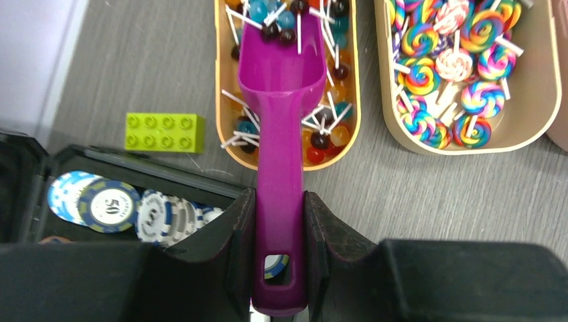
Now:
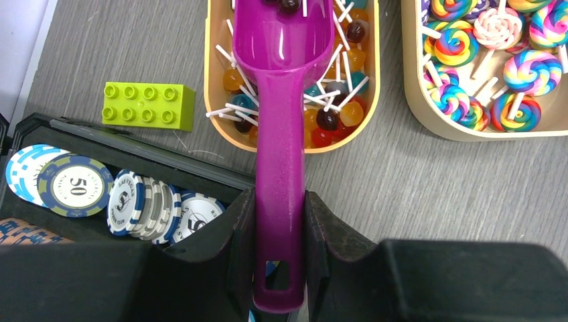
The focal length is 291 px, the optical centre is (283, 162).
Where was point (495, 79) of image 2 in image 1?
[455, 104]
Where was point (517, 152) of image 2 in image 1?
[476, 162]
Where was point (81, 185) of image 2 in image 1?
[114, 205]
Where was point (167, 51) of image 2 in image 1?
[178, 84]
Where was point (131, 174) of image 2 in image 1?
[159, 194]
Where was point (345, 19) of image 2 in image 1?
[332, 59]
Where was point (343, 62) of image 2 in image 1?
[332, 93]
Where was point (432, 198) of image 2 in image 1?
[409, 203]
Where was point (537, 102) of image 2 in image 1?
[488, 123]
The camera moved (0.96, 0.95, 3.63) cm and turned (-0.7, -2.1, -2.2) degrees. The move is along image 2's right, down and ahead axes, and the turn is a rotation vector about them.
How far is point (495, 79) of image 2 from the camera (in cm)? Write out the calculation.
Same point in image 1: (455, 104)
Lens distortion: small
With the camera's turn undone = (455, 104) rotated by (0.7, 2.1, 2.2) degrees = (472, 106)
Parallax in y = 106 - 79 = 27 px
Pixels from centre = 106 - 162 = -56 px
Depth = (focal length · move down - pixels from centre · move ahead) / parallax = (291 · 0.95 - (-56) · 3.63) / 27 = (276.45 - (-203.28)) / 27 = 479.73 / 27 = 17.8 cm
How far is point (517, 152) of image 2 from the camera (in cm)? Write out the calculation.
Same point in image 1: (476, 162)
Lens distortion: small
With the camera's turn undone = (476, 162) rotated by (0.7, 2.1, 2.2) degrees = (492, 166)
Parallax in x = 492 - 517 = -25 px
Pixels from centre = 492 - 283 = 209 px
Depth = (focal length · move right - pixels from centre · move ahead) / parallax = (291 · 0.96 - 209 · 3.63) / (-25) = (279.36 - 758.67) / (-25) = -479.31 / (-25) = 19.2 cm
